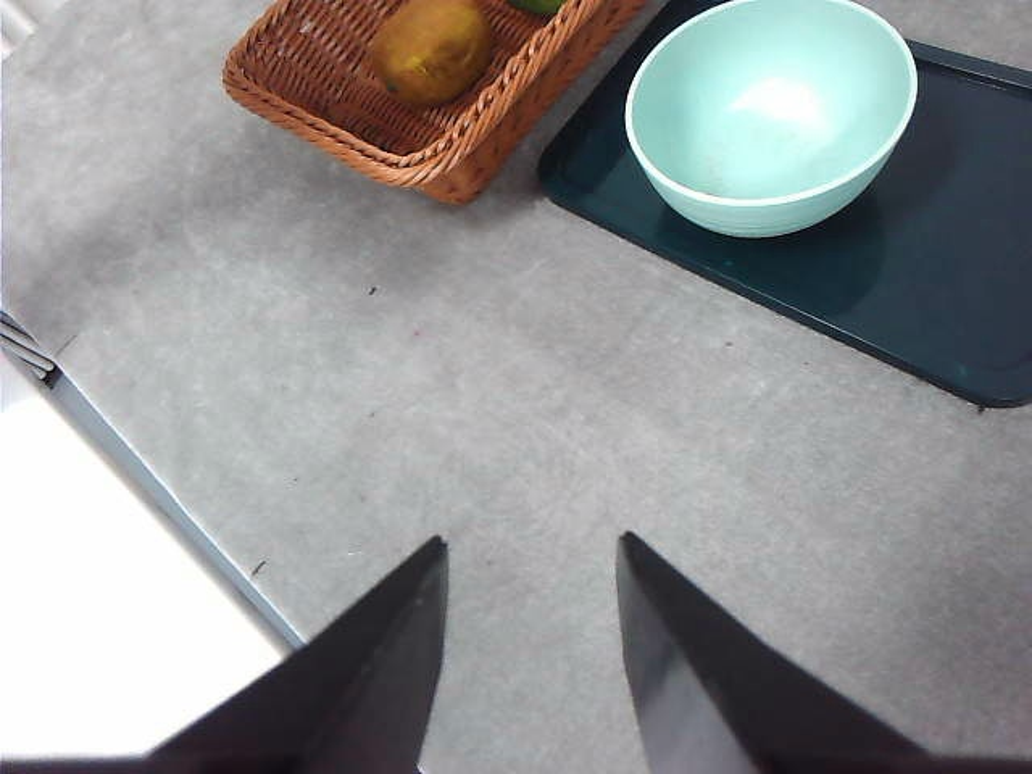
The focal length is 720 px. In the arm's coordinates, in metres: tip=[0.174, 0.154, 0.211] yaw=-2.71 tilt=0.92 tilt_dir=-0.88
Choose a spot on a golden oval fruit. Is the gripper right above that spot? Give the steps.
Golden oval fruit: at (431, 45)
Going straight down, the gripper lands at: (683, 692)
Error right in the picture ≈ -0.097 m
Error up in the picture ≈ 0.327 m
Picture right, in the arm's axes = (cos(yaw), sin(yaw)) = (cos(-2.71), sin(-2.71)) = (-0.908, -0.418)
Picture up, in the arm's axes = (-sin(yaw), cos(yaw)) = (0.418, -0.908)
Move = error right * picture right + error up * picture up = -0.097 * (-0.908, -0.418) + 0.327 * (0.418, -0.908) = (0.225, -0.256) m
Goal = tip + move = (0.174, 0.154) + (0.225, -0.256) = (0.399, -0.102) m
Distance to move = sqrt(0.225^2 + (-0.256)^2) = 0.341 m
Lined up (within 0.02 m)? 0.341 >= 0.02, so no
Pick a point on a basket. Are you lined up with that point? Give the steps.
Basket: at (470, 139)
Going straight down, the gripper lands at: (683, 692)
Error right in the picture ≈ -0.069 m
Error up in the picture ≈ 0.241 m
Picture right, in the arm's axes = (cos(yaw), sin(yaw)) = (cos(-2.71), sin(-2.71)) = (-0.908, -0.418)
Picture up, in the arm's axes = (-sin(yaw), cos(yaw)) = (0.418, -0.908)
Move = error right * picture right + error up * picture up = -0.069 * (-0.908, -0.418) + 0.241 * (0.418, -0.908) = (0.163, -0.190) m
Goal = tip + move = (0.174, 0.154) + (0.163, -0.190) = (0.337, -0.036) m
Distance to move = sqrt(0.163^2 + (-0.190)^2) = 0.250 m
Lined up (within 0.02 m)? 0.250 >= 0.02, so no
